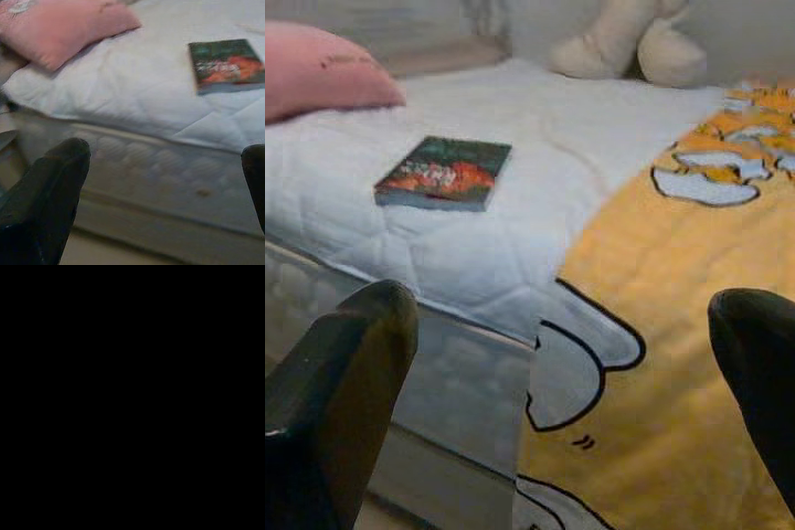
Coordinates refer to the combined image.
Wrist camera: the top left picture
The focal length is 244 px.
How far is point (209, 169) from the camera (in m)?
0.477
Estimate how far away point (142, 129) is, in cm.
49.2
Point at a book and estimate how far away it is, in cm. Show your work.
Pixel: (230, 64)
Edges: (193, 69), (263, 62)
Size in the image = √((263 − 193)² + (69 − 62)²) = 70 px
Actual size ≈ 14.6 cm
Depth = focal length × actual size / size in the image = 244 × 14.6 / 70 = 50.9 cm
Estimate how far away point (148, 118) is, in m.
0.483
